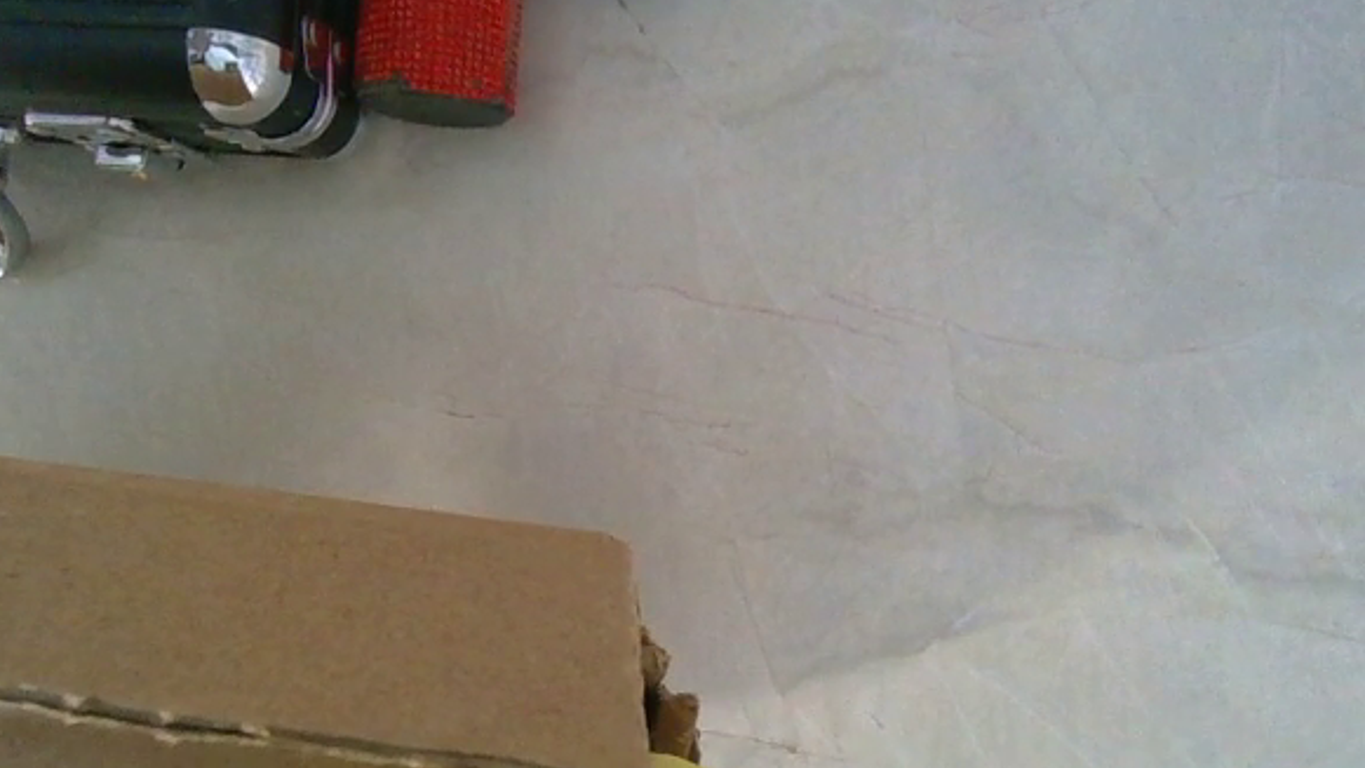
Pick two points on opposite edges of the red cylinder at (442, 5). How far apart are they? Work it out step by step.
Actual span: about 3.5 cm
Edge pixels: (362, 0), (519, 11)
Apparent span = sqrt((519 - 362)^2 + (11 - 0)^2) = 157 px
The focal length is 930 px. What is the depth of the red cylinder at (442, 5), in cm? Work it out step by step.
Distance = focal length * actual span / apparent span = 930 * 3.5 / 157 = 20.7 cm
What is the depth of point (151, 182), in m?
0.258
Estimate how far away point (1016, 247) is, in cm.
22.4
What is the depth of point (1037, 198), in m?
0.222
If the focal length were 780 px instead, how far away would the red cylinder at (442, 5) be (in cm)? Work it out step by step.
Distance = focal length * actual span / apparent span = 780 * 3.5 / 157 = 17.4 cm
